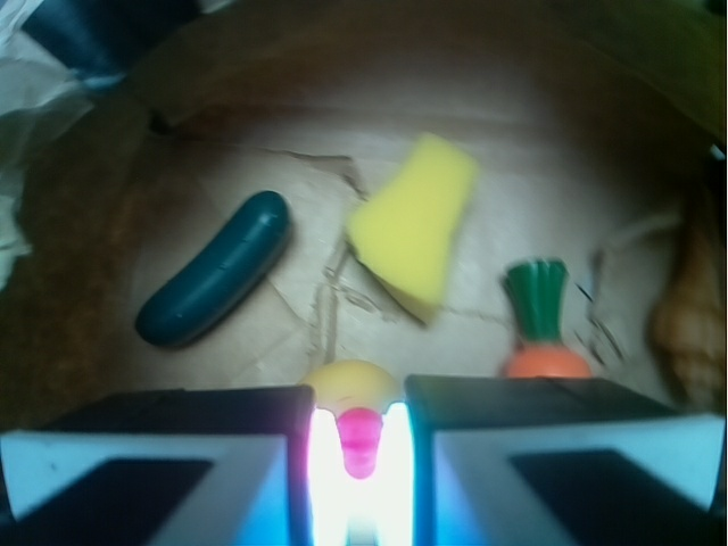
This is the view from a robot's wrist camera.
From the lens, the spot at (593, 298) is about 14.3 centimeters away.
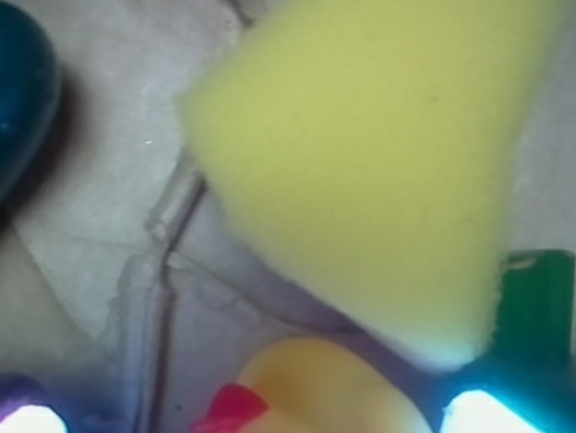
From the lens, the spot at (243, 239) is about 8.0 centimeters away.
